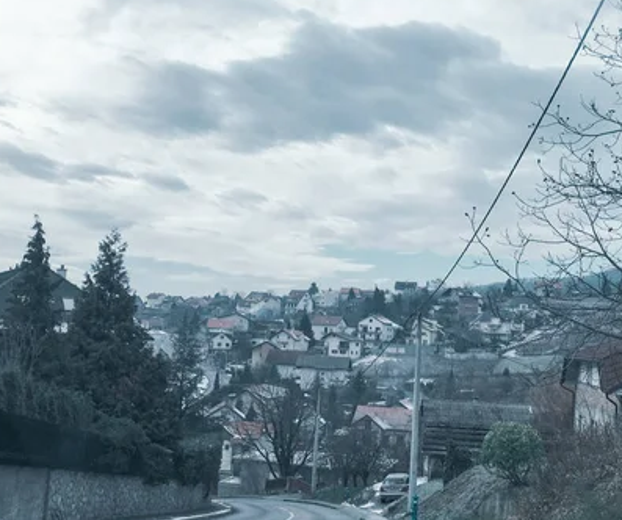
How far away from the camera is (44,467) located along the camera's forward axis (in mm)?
23036

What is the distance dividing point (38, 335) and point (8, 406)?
1929 cm

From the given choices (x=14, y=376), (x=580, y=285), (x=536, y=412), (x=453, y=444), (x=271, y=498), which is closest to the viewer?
(x=580, y=285)

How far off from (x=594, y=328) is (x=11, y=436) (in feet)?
36.3

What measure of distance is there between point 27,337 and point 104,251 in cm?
503

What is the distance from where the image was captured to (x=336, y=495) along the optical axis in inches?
2815

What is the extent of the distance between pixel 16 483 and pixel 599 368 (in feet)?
48.3

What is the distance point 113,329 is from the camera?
3726 centimetres

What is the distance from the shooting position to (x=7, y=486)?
20467mm

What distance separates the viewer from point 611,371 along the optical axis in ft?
95.0

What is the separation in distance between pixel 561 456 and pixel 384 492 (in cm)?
4497

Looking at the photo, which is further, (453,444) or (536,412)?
(453,444)

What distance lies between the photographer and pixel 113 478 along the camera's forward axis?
3071 cm

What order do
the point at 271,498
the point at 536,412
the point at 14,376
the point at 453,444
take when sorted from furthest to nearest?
the point at 271,498 → the point at 453,444 → the point at 536,412 → the point at 14,376

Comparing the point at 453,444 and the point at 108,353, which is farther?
the point at 453,444

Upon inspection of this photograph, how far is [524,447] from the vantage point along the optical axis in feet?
80.1

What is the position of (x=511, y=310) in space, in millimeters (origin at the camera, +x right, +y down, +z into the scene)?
(2884, 732, 16235)

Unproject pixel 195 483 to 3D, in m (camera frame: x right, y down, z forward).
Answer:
(-4.68, 9.01, 45.15)

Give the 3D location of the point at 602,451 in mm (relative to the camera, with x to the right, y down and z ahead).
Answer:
(4272, 2816, 16626)

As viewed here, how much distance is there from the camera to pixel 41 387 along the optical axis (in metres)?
25.9

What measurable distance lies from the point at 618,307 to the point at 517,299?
143 centimetres

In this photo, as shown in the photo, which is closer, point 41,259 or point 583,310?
point 583,310

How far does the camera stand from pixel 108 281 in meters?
37.9
